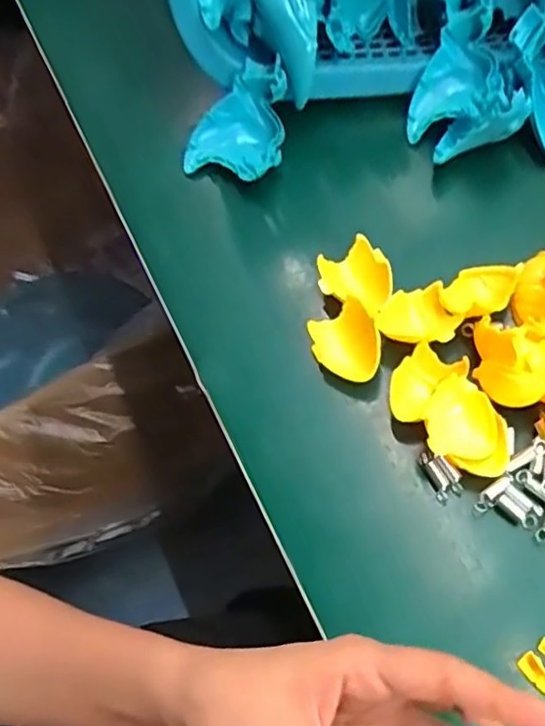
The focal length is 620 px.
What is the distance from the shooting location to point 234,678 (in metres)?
0.219

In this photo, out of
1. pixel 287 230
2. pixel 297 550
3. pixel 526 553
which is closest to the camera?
pixel 526 553

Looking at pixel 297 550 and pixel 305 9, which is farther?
pixel 305 9

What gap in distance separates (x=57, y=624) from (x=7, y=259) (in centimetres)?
101.4

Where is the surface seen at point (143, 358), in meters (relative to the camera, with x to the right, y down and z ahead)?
(-0.141, 0.011, 0.779)

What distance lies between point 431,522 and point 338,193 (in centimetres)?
25.6

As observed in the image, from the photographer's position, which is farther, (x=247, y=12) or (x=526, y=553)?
(x=247, y=12)

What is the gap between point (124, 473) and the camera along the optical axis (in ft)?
2.528

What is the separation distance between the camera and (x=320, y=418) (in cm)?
35.2

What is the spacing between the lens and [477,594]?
280 mm

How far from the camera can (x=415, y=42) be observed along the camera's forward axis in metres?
0.468

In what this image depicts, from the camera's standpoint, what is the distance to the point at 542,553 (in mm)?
285

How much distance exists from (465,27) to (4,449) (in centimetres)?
60.6

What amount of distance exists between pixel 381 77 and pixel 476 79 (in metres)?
0.059

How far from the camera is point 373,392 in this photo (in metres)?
0.351

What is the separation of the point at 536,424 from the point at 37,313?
3.258 feet

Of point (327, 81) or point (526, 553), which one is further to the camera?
point (327, 81)

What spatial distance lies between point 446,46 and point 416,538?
307 millimetres

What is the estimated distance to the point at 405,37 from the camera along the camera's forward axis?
1.527ft

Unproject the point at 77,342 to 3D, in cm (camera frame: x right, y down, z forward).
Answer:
(-30.8, -0.7, 113.7)

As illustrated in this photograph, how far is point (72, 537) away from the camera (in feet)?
2.734

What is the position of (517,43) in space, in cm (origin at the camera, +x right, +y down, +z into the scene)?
(15.1, -17.8, 42.4)

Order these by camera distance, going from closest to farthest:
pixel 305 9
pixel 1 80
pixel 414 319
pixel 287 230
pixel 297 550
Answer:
pixel 297 550 → pixel 414 319 → pixel 305 9 → pixel 287 230 → pixel 1 80
